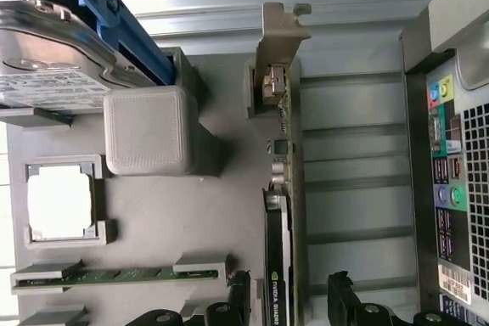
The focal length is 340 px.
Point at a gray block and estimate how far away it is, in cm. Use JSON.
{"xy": [148, 130], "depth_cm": 10.8}
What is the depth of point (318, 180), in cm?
25.5
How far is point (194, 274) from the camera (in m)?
0.23
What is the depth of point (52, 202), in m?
0.23
